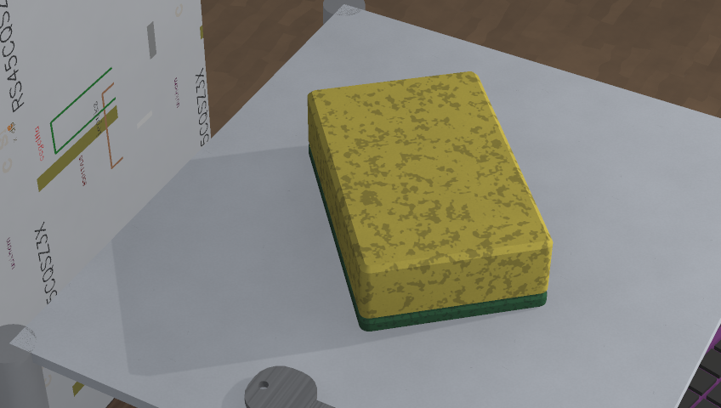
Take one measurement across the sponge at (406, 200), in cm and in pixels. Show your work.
Actual size ≈ 8.0 cm
Endpoints: (327, 213), (526, 183)
Size in the image = √((526 − 327)² + (213 − 183)²) = 201 px
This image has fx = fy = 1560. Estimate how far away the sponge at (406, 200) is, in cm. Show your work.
Distance from the camera = focal length × actual size / size in the image = 1560 × 8.0 / 201 = 62.1 cm
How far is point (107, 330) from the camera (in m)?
0.59
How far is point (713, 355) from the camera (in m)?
0.95
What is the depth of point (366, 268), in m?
0.57
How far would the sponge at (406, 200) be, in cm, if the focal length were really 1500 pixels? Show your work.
Distance from the camera = focal length × actual size / size in the image = 1500 × 8.0 / 201 = 59.7 cm
